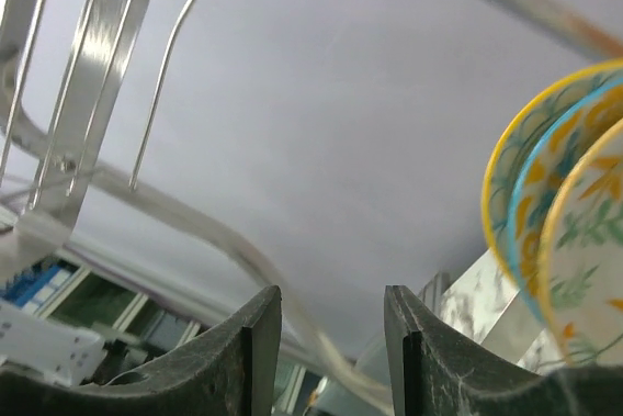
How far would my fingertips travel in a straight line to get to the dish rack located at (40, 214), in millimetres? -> 203
